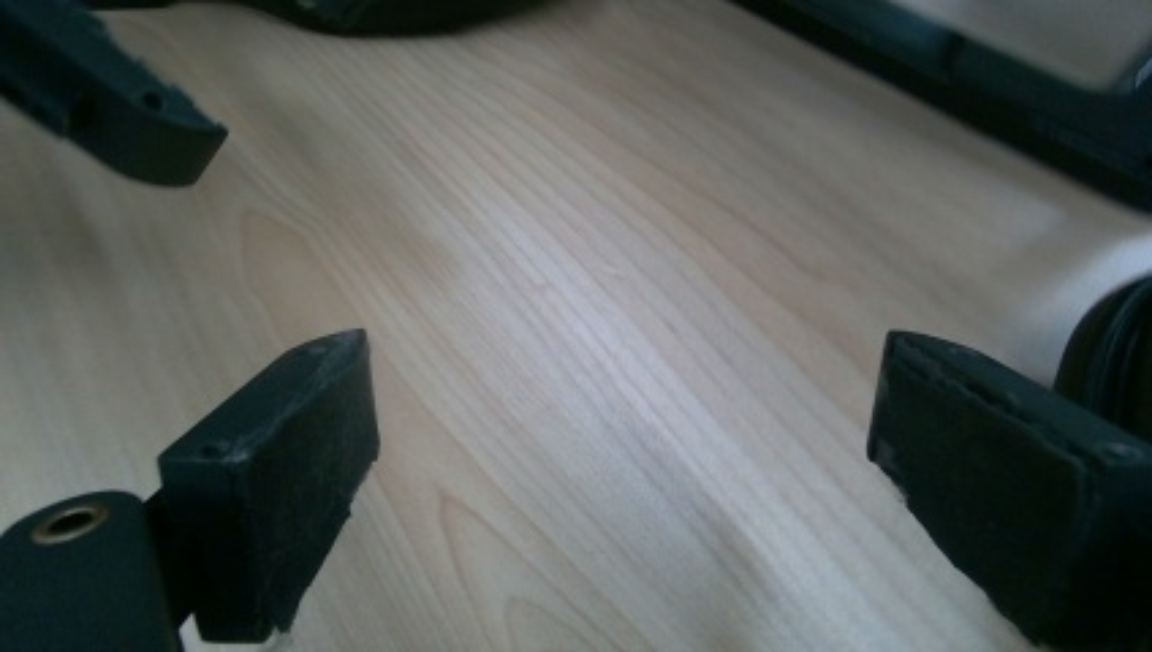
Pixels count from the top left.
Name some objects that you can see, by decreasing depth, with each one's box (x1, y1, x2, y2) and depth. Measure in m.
black plastic part: [734, 0, 1152, 209]; 0.192 m
black plastic part: [1054, 277, 1152, 443]; 0.135 m
black plastic part: [869, 331, 1152, 649]; 0.074 m
black plastic part: [149, 331, 380, 641]; 0.070 m
black plastic part: [0, 492, 182, 652]; 0.060 m

